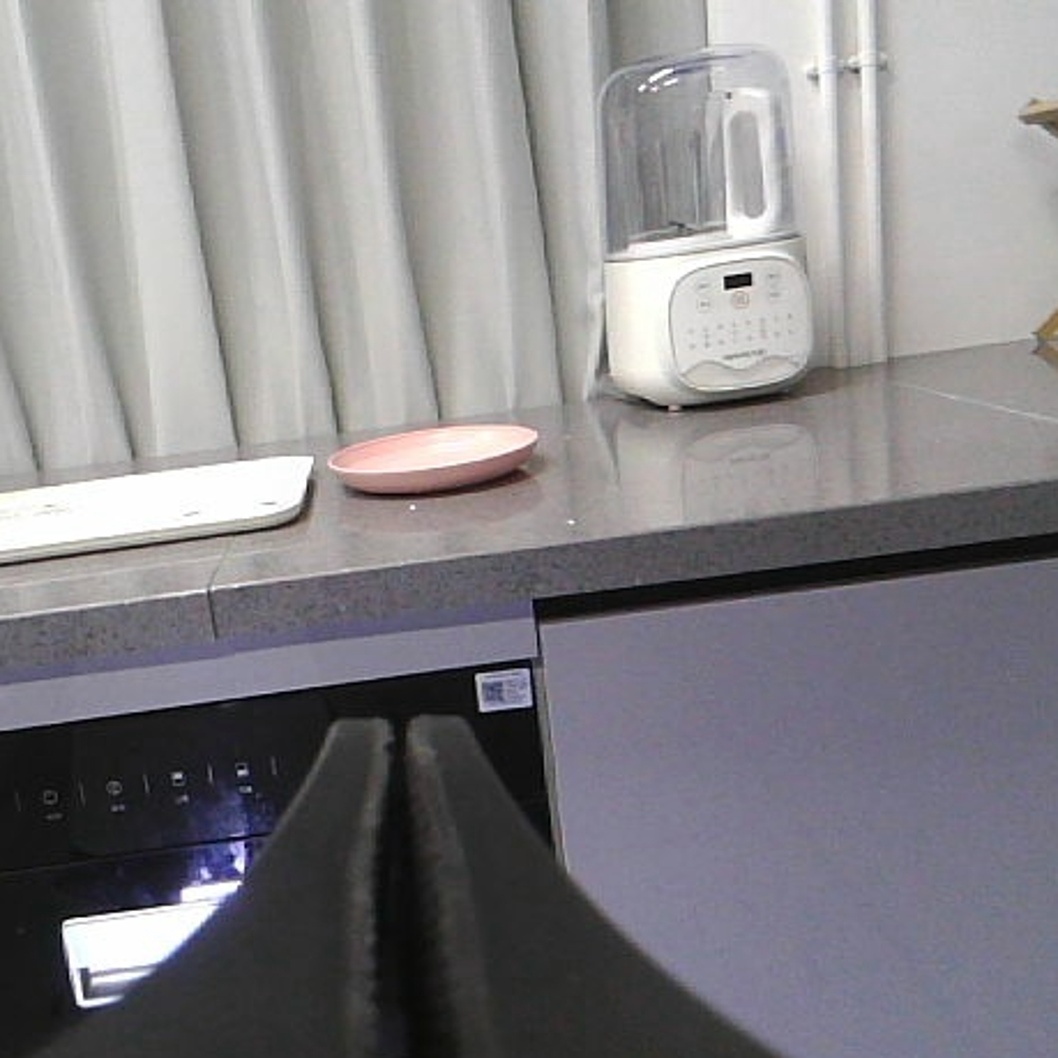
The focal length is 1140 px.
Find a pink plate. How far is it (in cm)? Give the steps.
Location: (393, 473)
Endpoints: (337, 474), (535, 444)
Size in pixels = sqrt((535 - 337)**2 + (474 - 444)**2) = 200 px
True size ~ 17.9 cm
Depth = focal length * true size / size in pixels = 1140 * 17.9 / 200 = 102.0 cm
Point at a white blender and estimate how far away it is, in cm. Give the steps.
Location: (706, 247)
Endpoints: (693, 53), (713, 400)
Size in pixels = sqrt((713 - 693)**2 + (400 - 53)**2) = 348 px
True size ~ 36.6 cm
Depth = focal length * true size / size in pixels = 1140 * 36.6 / 348 = 119.9 cm
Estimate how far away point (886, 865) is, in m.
0.88
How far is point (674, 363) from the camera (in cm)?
120.8
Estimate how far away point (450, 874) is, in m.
0.09
